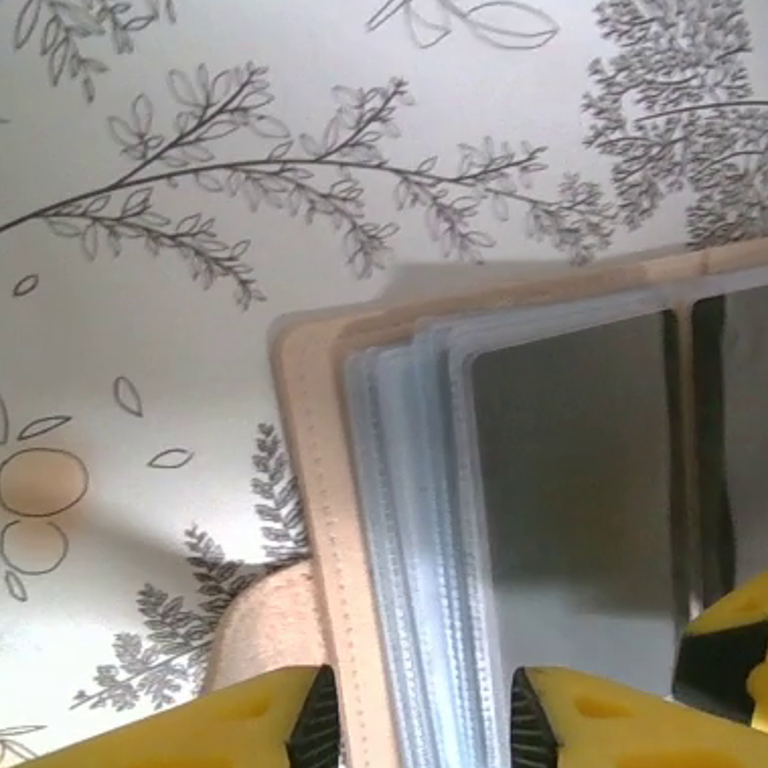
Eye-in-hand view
In the photo, the card holder near (491,471) is found to the right of the gripper.
The remaining forward travel before the fingers are even with the card holder near (491,471) is 2.5 in.
